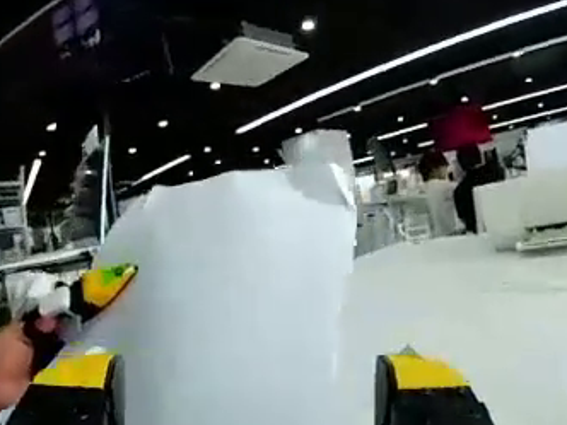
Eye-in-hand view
Which has the larger depth value, the point at (38, 291) or the point at (7, 272)?
point at (7, 272)
Work out whether the point at (513, 328) or the point at (106, 101) is the more distant one.
point at (106, 101)
Distance of the point at (164, 72) from the lens in m?
0.734
What's the depth of the point at (520, 55) in this frame in m?
4.028
Estimate the true distance between the point at (7, 272) and the point at (164, 72). (in m)
0.547
How far from the camera would you say the point at (250, 133) is in m?
5.585
